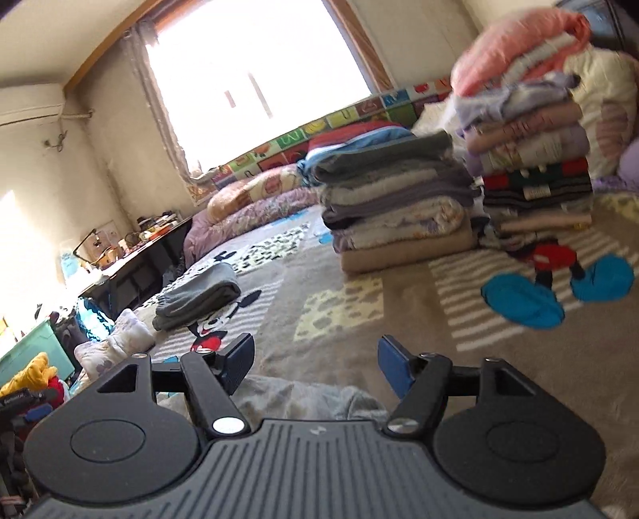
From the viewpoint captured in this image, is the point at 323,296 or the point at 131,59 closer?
the point at 323,296

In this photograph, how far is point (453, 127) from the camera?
108.6cm

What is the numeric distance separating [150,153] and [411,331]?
229.4cm

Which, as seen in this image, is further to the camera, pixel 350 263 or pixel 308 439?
pixel 350 263

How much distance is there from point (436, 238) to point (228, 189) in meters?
1.49

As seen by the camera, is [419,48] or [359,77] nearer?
[419,48]

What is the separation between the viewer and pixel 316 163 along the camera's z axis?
1.631 feet

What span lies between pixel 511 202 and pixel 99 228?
249.3 centimetres

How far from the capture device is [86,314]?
3.901 ft

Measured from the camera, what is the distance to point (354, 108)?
5.143 feet

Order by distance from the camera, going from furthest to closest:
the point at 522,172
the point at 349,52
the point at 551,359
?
the point at 349,52 > the point at 522,172 > the point at 551,359

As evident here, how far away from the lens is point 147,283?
220.5 cm

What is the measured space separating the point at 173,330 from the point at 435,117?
4.946 feet

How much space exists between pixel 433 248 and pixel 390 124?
1347 mm

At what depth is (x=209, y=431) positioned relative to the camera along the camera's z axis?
54 mm

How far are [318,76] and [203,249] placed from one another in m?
1.31

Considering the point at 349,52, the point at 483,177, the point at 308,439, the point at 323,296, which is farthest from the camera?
the point at 349,52

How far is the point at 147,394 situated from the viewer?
0.204ft

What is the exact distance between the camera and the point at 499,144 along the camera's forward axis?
344mm

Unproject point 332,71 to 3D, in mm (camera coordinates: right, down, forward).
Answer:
(104, -1282, 1622)

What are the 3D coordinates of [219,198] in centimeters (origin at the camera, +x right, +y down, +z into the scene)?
(-55.4, -40.4, 161.0)

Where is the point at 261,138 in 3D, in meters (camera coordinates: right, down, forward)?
(-0.353, -0.845, 1.769)

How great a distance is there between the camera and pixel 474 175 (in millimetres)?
402
